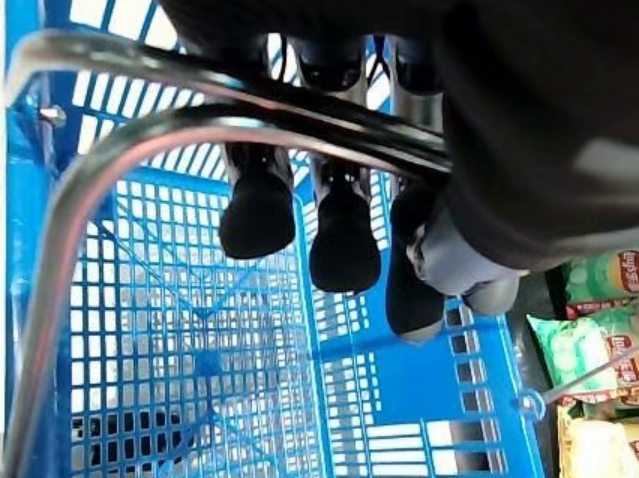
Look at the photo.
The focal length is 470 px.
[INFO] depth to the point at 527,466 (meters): 0.25
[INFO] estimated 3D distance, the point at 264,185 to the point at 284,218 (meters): 0.01
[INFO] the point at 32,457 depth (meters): 0.15
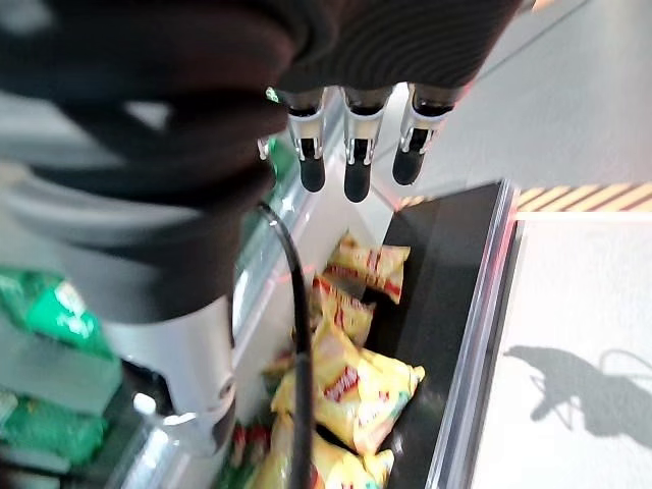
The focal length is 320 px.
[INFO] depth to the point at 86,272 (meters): 0.06
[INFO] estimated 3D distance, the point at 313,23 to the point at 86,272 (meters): 0.06
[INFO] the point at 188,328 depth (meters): 0.07
